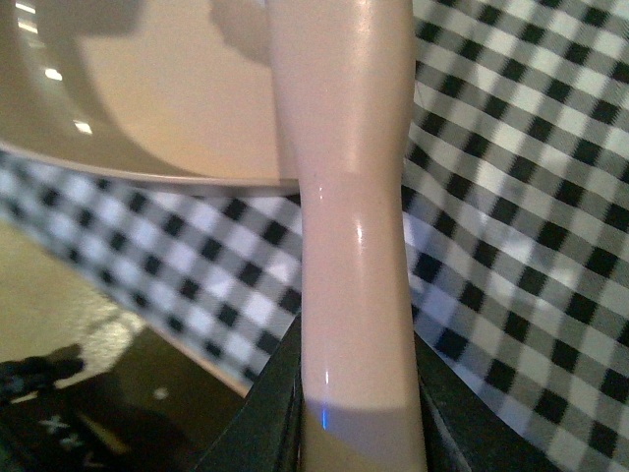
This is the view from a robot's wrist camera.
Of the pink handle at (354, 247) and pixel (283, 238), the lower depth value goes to the pink handle at (354, 247).
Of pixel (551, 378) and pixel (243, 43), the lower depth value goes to pixel (551, 378).
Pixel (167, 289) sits 18cm from the camera.
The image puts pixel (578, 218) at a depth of 17cm.
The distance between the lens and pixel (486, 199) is 17cm.
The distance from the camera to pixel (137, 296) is 18cm.
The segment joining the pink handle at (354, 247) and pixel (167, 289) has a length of 13cm.
